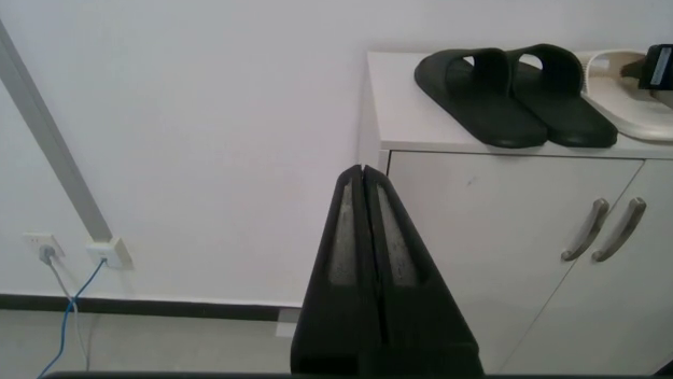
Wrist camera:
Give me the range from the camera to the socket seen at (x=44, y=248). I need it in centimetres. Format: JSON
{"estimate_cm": 67.3}
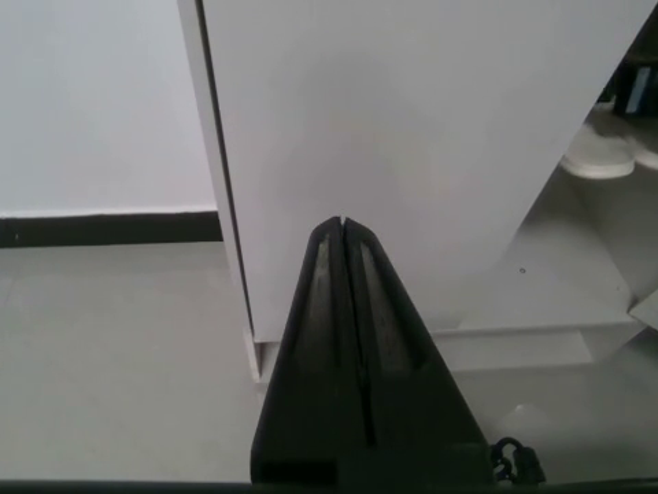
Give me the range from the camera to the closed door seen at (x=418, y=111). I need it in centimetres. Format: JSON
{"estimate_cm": 23.8}
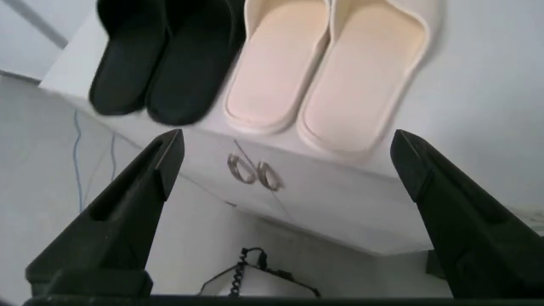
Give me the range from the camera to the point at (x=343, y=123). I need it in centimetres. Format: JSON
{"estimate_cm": 28.5}
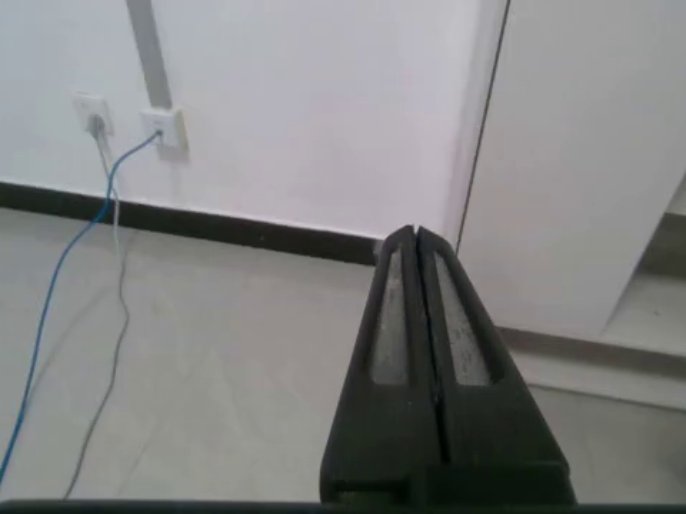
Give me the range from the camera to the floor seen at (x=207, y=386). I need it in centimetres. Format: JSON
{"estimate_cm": 68.4}
